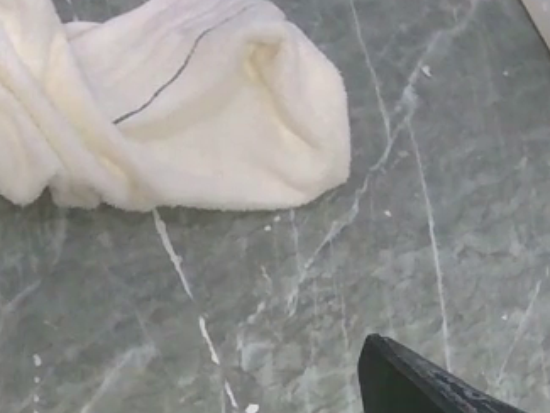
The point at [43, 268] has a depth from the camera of 41.9 cm.
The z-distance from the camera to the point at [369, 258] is 50.6 cm.
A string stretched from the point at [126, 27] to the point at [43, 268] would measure 17.6 cm.
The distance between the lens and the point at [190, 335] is 43.4 cm.
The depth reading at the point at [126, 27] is 49.2 cm.
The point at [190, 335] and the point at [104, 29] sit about 21.1 cm from each other.
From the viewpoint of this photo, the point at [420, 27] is 62.4 cm away.
